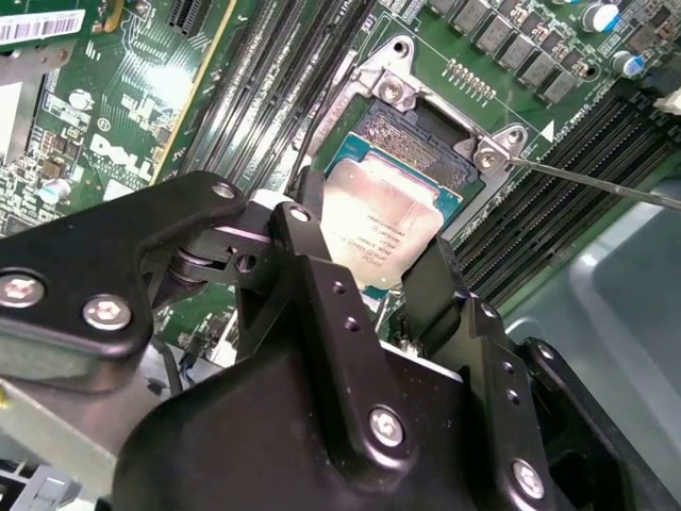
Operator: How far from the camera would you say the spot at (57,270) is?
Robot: Approximately 6.5 centimetres
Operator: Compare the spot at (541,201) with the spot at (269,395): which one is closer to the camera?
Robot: The spot at (269,395)
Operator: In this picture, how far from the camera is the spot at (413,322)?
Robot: Approximately 14.5 centimetres
